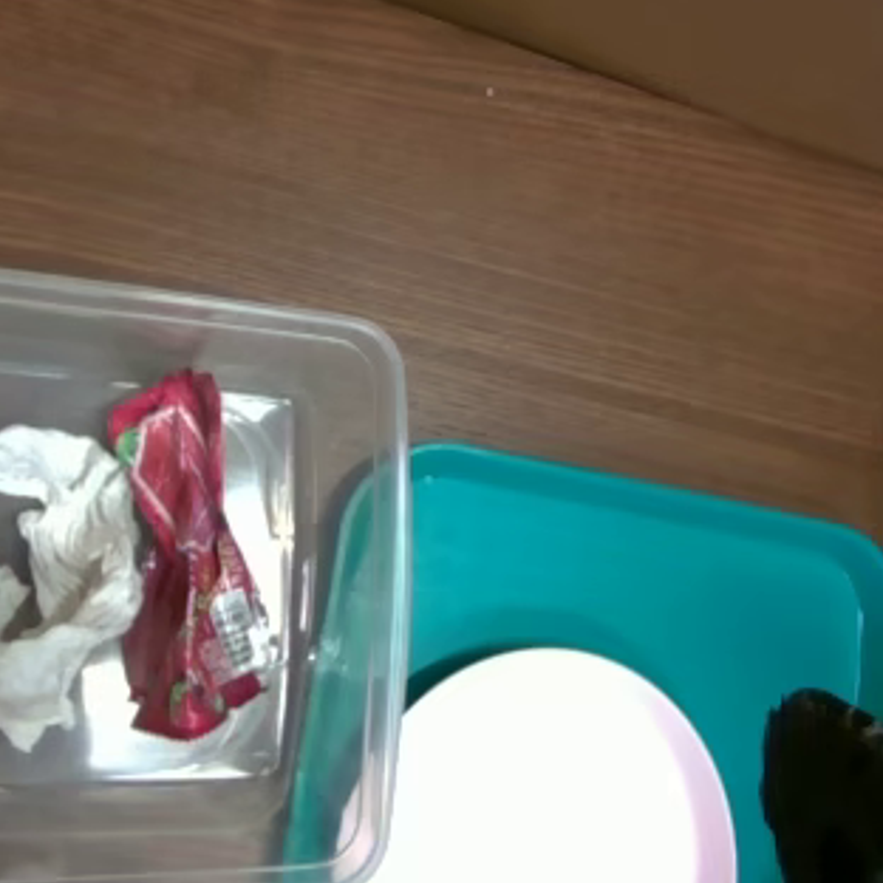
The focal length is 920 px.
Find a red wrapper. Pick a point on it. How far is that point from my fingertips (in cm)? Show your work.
Where the fingertips would meet: at (324, 727), depth ≈ 9.5 cm
Red wrapper: at (193, 643), depth ≈ 34.3 cm
Forward = object depth − fingertip depth = 34.3 − 9.5 = 24.8 cm
Right of the fingertips ≈ -5.1 cm
Down from the fingertips ≈ 5.6 cm
Distance = √(forward² + right² + down²) = √(24.8² + (-5.1)² + 5.6²) = 25.9 cm
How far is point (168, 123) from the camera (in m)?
0.417
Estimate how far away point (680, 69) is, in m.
0.468
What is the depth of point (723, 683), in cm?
44.8
